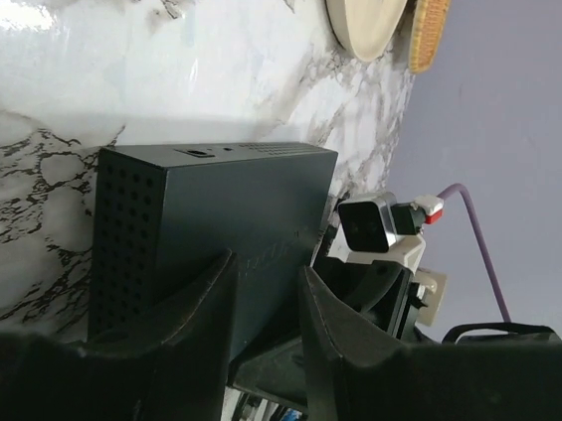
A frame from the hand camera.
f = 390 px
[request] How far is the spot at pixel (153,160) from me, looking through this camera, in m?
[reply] 0.106 metres
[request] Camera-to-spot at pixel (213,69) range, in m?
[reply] 0.149 metres
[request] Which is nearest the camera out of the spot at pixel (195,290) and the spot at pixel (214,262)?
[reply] The spot at pixel (195,290)
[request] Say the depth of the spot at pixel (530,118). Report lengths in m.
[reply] 0.591 metres
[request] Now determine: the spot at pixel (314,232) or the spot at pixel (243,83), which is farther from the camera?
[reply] The spot at pixel (314,232)
